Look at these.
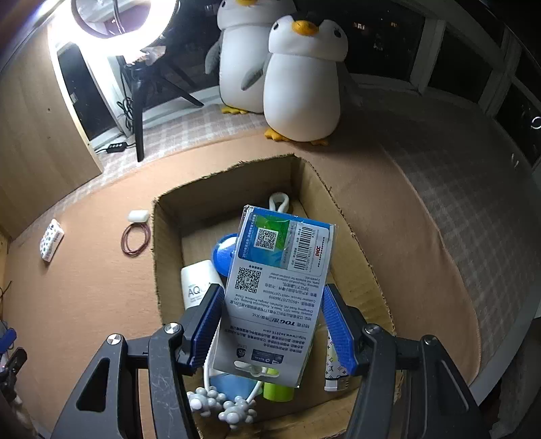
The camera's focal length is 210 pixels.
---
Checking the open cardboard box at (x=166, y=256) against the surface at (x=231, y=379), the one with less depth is the surface at (x=231, y=379).
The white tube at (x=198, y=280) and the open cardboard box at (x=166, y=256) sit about 1.6 inches from each other.
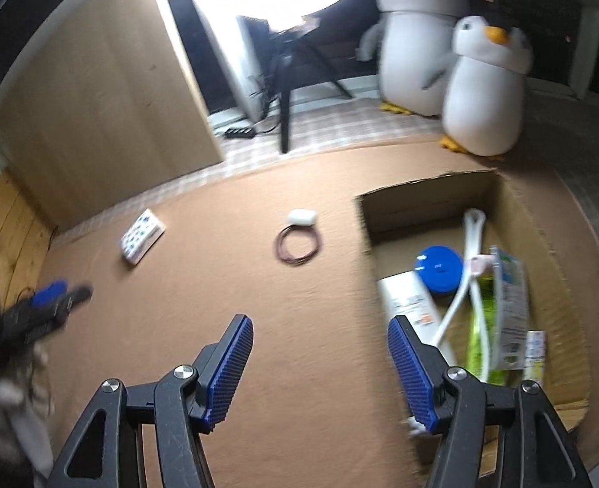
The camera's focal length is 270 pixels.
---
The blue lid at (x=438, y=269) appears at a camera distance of 9.0 inches.
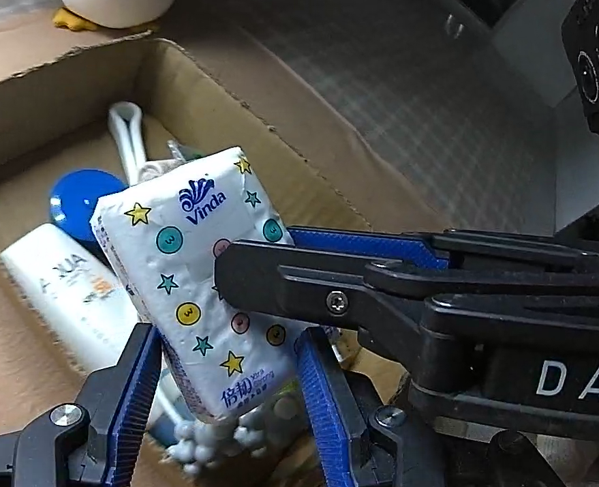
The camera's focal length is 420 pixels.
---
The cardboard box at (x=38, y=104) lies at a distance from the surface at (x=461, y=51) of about 37.3 inches.
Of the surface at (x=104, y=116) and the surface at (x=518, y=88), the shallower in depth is the surface at (x=104, y=116).
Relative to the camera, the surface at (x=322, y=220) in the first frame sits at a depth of 8.4 inches.
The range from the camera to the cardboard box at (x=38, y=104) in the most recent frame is 8.1 inches.
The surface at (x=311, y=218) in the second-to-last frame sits 12.3 inches from the camera.
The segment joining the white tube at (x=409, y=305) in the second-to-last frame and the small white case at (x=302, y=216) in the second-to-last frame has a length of 6.4 inches.
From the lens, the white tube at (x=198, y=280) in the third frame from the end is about 7.6 inches away.
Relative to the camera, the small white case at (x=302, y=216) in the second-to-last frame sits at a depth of 12.4 inches.
